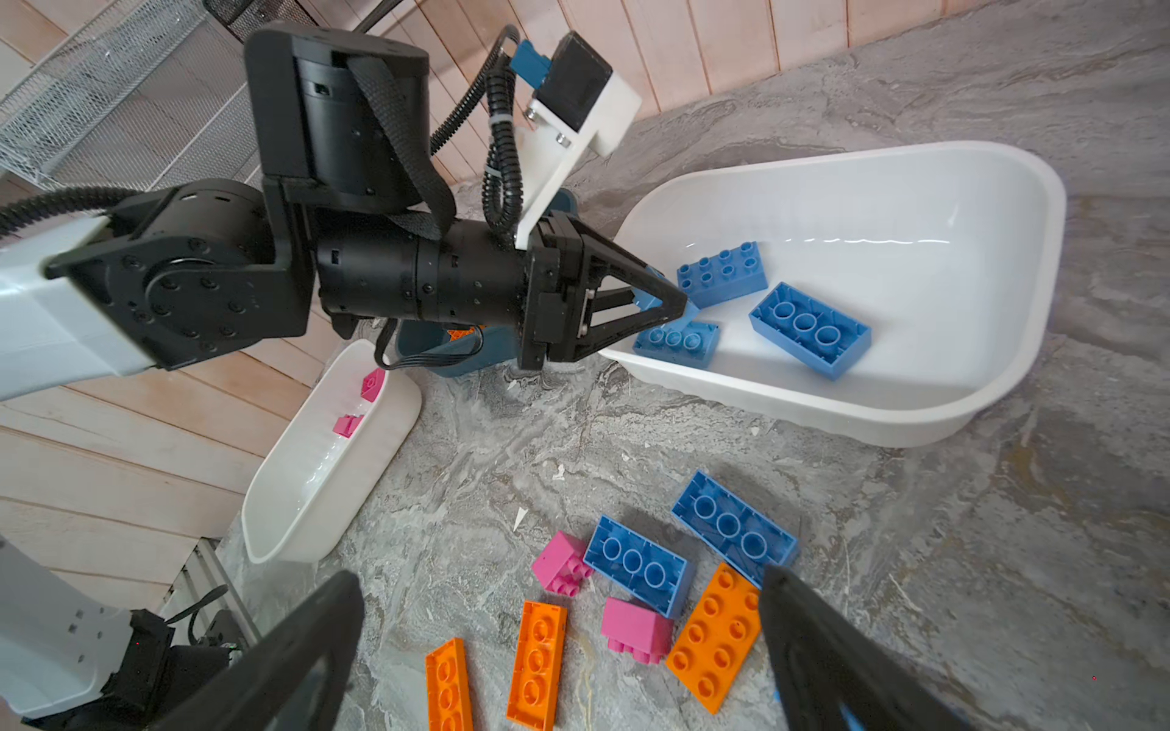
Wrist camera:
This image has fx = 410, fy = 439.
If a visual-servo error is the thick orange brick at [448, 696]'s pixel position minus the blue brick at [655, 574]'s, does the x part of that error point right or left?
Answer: Left
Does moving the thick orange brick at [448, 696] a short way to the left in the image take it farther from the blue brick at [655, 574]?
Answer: Yes
